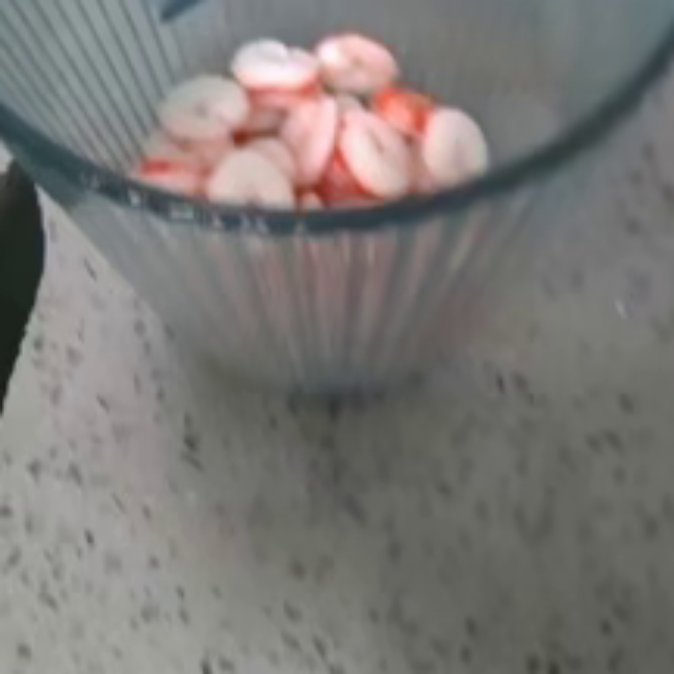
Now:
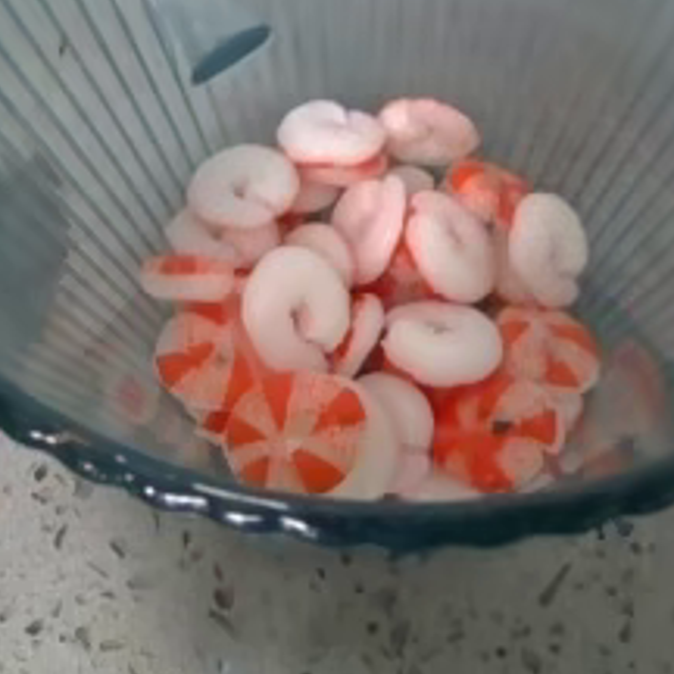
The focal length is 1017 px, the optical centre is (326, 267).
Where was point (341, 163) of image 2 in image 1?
[284, 89]
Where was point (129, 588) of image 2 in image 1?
[114, 433]
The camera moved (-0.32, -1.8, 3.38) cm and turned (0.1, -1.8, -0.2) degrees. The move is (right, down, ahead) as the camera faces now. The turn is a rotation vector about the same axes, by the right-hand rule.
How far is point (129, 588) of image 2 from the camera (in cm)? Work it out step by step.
In image 1: (114, 433)
Lens distortion: small
With the camera's turn undone = (114, 433) rotated by (-0.1, 1.8, 0.2) degrees = (147, 433)
Disparity in y = 433 − 588 = -155 px
Pixels from centre = 433 − 267 = 166 px
Depth = (focal length × move down − pixels from centre × move ahead) / disparity = (1017 × (-1.8) − 166 × 3.38) / (-155) = (-1830.6 − 561.08) / (-155) = -2391.68 / (-155) = 15.4 cm
